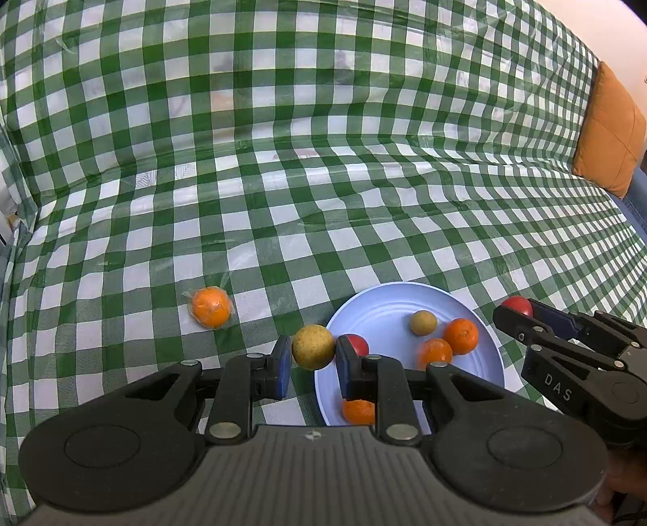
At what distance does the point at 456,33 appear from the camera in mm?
365

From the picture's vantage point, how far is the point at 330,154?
0.44 meters

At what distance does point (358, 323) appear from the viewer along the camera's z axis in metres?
0.29

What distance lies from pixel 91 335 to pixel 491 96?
2.508 feet

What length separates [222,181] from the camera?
1.249 ft

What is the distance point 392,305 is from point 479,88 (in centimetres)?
48.8

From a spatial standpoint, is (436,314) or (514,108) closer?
(436,314)

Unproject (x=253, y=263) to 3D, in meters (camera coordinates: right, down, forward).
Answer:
(-0.067, -0.006, 0.320)

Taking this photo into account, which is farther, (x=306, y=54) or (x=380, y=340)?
(x=306, y=54)

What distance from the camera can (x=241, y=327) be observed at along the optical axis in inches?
11.16

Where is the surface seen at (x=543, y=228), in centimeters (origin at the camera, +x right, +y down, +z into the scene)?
(44.1, -7.8, 45.4)

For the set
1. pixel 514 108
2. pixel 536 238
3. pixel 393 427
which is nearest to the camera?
pixel 393 427

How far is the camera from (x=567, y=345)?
0.12 m

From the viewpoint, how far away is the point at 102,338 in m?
0.24

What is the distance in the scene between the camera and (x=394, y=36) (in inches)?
14.16

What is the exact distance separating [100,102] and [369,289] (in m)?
0.43

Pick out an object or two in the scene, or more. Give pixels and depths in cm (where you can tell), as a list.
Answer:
- round pale-blue plate [387,299]: 30.4 cm
- small yellowish round fruit [423,322]: 28.4 cm
- plastic-wrapped orange mandarin [211,306]: 25.7 cm
- orange cushion [608,129]
- red round fruit [357,344]
- green-and-white checked plastic cloth [283,181]: 39.3 cm

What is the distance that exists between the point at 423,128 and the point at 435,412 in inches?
21.73
